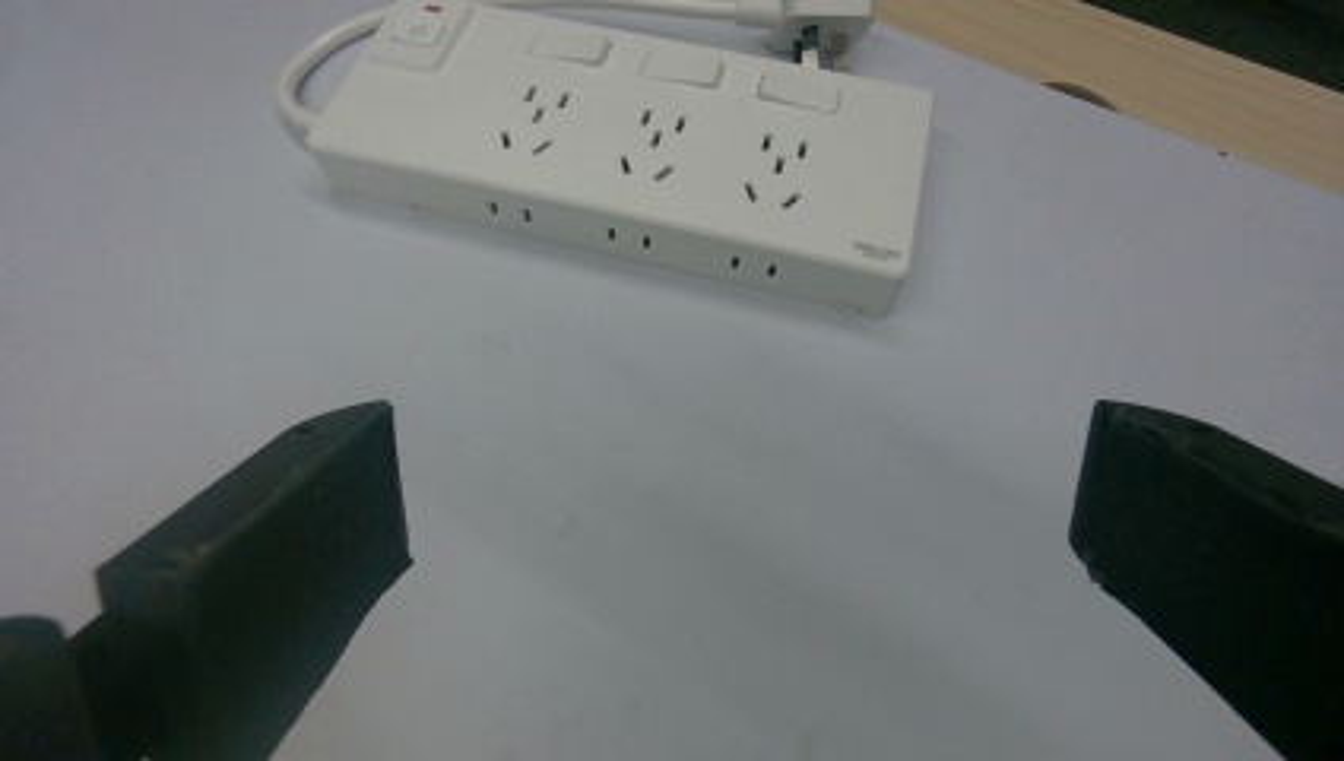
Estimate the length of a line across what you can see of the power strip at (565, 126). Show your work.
True size ≈ 20.9 cm
Endpoints: (348, 76), (916, 207)
Apparent size = √((916 - 348)² + (207 - 76)²) = 583 px
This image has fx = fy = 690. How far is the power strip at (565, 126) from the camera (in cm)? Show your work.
Distance = focal length × true size / apparent size = 690 × 20.9 / 583 = 24.7 cm
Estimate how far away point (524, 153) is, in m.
0.24
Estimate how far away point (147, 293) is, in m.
0.24
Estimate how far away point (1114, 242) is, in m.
0.25
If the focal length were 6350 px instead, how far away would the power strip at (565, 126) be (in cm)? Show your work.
Distance = focal length × true size / apparent size = 6350 × 20.9 / 583 = 227.6 cm
